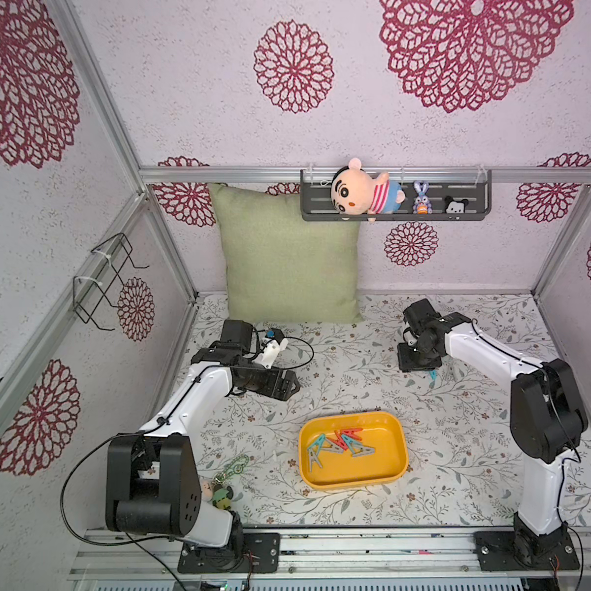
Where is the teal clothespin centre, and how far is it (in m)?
(348, 441), 0.901 m
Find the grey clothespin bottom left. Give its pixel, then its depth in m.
(312, 456), 0.874 m
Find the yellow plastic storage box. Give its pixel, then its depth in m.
(360, 448), 0.892 m
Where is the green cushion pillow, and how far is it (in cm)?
(291, 255), 99.7 cm
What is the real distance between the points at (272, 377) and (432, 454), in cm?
43.4
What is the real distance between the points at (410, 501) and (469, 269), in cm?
76.5
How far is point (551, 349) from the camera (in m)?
1.096
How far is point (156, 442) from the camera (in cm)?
46.5
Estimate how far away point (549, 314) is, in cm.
123.7
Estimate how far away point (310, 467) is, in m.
0.858
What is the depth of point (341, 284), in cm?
104.6
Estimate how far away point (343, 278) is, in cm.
104.2
